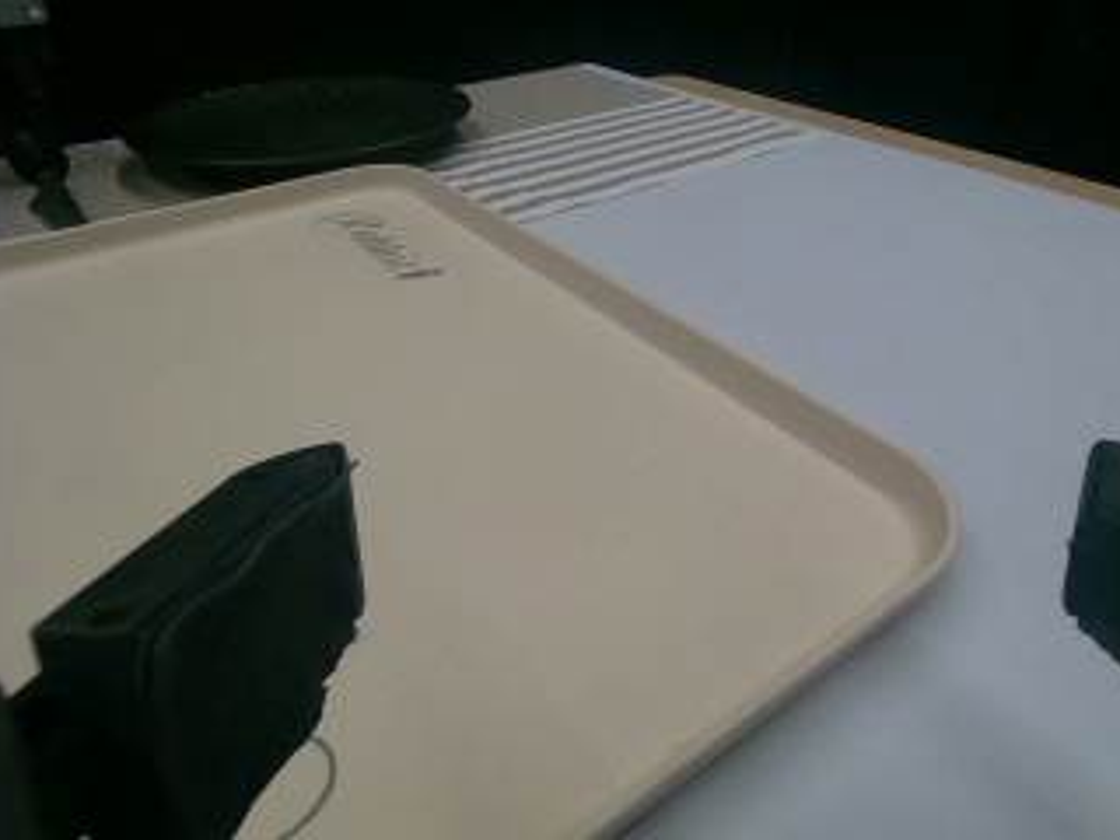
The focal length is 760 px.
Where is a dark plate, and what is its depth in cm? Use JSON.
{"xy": [271, 131], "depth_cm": 49.9}
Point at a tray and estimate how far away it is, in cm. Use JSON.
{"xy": [645, 533], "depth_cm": 20.8}
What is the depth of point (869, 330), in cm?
30.2
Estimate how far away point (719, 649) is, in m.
0.18
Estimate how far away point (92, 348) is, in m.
0.29
